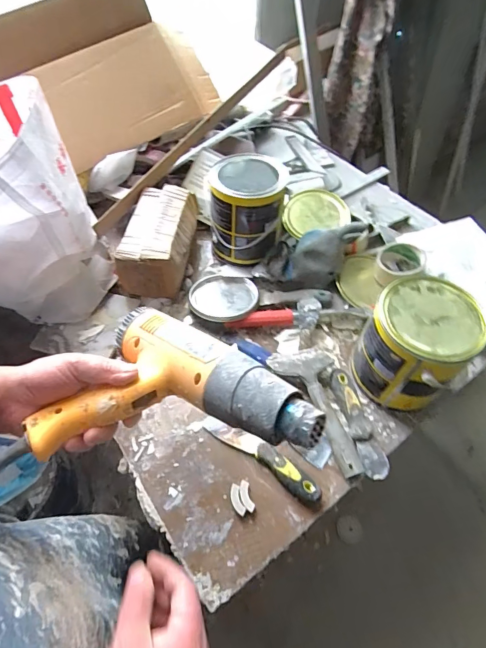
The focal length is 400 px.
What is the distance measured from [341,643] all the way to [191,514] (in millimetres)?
836

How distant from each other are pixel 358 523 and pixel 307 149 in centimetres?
107.1

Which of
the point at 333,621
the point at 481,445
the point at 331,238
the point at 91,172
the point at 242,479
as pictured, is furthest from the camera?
the point at 481,445

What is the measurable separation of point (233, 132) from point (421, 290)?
0.630 metres

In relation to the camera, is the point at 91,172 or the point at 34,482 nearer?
the point at 91,172

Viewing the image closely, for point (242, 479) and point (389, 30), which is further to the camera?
point (389, 30)

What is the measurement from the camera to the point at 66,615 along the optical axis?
0.336 m

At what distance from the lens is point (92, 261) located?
0.716 m

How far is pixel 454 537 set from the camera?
1.204 meters

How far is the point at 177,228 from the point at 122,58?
43.5cm

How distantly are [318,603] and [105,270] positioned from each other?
106.7cm

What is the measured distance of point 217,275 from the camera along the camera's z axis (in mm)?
795

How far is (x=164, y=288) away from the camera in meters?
0.764

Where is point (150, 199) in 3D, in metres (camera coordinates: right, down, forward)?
(-0.185, -0.249, 0.765)

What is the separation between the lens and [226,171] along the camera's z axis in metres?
0.747

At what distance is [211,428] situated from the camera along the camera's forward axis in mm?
641

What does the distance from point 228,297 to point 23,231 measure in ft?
1.197

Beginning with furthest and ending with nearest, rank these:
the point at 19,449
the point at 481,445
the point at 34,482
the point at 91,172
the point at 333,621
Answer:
the point at 481,445, the point at 333,621, the point at 34,482, the point at 91,172, the point at 19,449

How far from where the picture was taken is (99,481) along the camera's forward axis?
4.185 ft

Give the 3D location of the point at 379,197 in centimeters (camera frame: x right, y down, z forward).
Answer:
(31.1, -29.2, 91.1)

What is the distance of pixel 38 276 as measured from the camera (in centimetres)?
64.5

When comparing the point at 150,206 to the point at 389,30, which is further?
the point at 389,30

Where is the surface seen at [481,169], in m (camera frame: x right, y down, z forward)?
(1.219, -0.799, 2.073)
